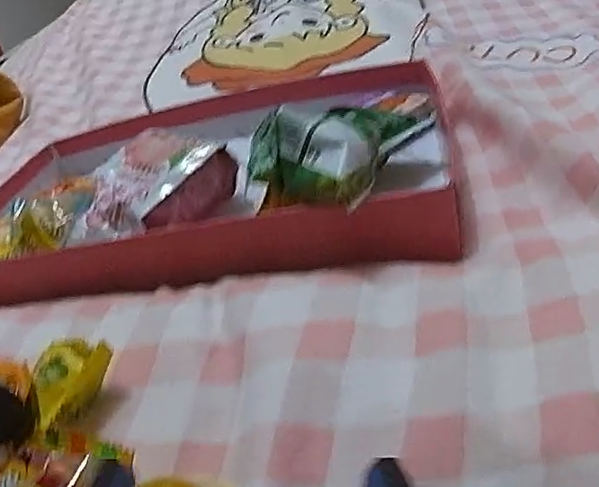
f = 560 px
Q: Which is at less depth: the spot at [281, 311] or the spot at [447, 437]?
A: The spot at [447, 437].
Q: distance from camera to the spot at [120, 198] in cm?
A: 26.3 cm.
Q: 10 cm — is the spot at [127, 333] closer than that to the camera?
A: No.
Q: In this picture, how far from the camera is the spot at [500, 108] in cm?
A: 26.0 cm.
